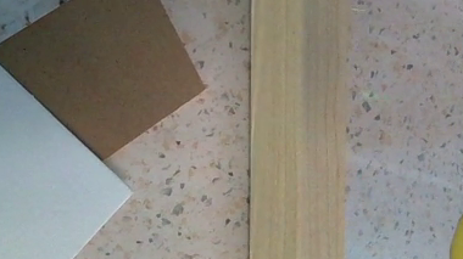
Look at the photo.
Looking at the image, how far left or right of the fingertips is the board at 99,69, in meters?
Left by 0.032 meters
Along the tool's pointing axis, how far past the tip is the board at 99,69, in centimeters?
4.8 centimeters
